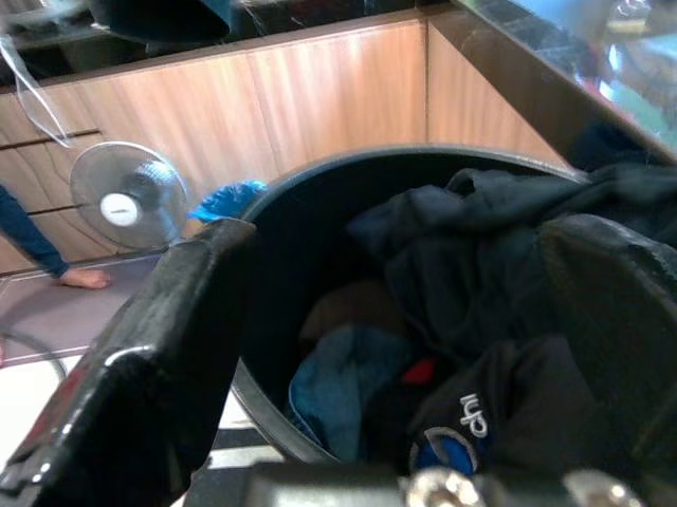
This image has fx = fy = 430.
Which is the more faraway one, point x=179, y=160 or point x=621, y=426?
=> point x=179, y=160
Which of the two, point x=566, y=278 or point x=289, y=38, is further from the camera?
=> point x=289, y=38
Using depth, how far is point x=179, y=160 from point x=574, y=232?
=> ~1253 mm
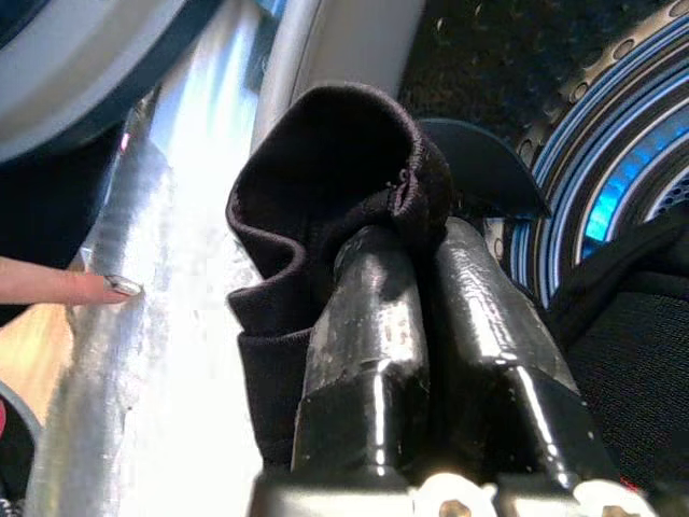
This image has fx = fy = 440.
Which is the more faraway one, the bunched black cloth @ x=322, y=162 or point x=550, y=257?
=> point x=550, y=257
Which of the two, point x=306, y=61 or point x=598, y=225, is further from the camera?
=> point x=598, y=225
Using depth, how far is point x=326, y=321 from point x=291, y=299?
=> ~31 mm
